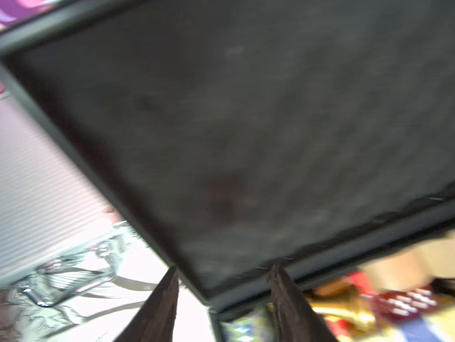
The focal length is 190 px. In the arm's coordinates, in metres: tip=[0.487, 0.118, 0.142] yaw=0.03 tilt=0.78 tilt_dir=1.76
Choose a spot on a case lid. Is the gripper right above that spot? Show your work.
Case lid: at (252, 133)
Spot straight below the gripper: (239, 259)
Offset right in the image ≈ 0.014 m
Offset up in the image ≈ 0.069 m
Image right, in the arm's axes = (cos(yaw), sin(yaw)) = (cos(0.03), sin(0.03)) = (1.000, 0.030)
Image up, in the arm's axes = (-sin(yaw), cos(yaw)) = (-0.030, 1.000)
Move = offset right × image right + offset up × image up = 0.014 × (1.000, 0.030) + 0.069 × (-0.030, 1.000) = (0.012, 0.069) m
New position = tip + move = (0.487, 0.118) + (0.012, 0.069) = (0.499, 0.187) m
Length of the move = √(0.012² + 0.069²) = 0.070 m
Lined up (within 0.02 m)? 0.070 ≥ 0.02, so no
